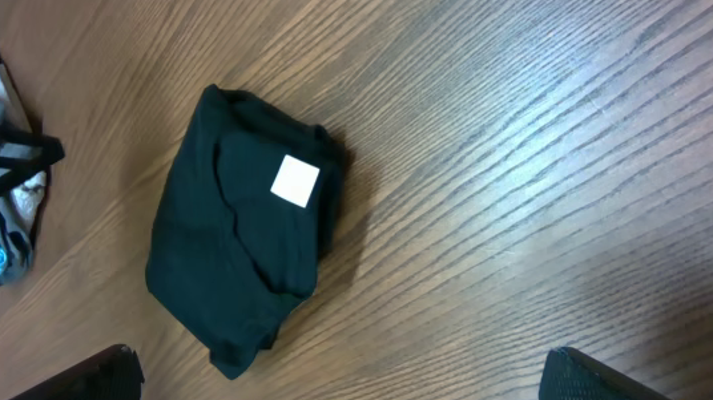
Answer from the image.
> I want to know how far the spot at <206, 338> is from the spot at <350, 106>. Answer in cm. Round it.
It's about 24 cm.
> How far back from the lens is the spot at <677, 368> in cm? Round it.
It's about 23 cm away.
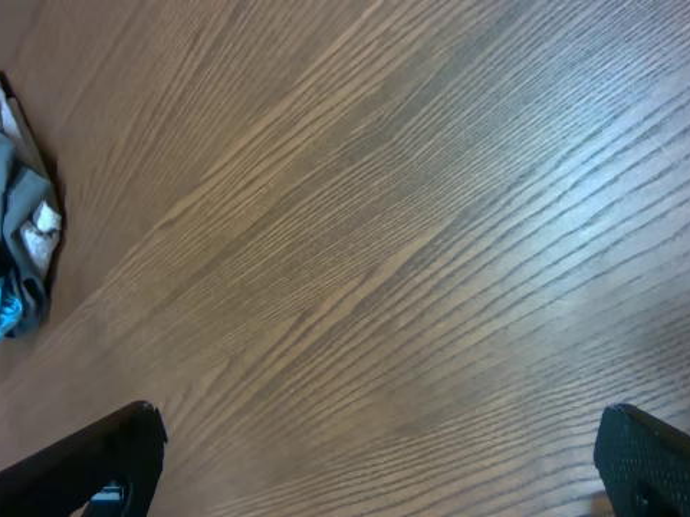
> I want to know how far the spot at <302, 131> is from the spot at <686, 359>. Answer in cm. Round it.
It's about 30 cm.
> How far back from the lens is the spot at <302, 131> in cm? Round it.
It's about 38 cm away.
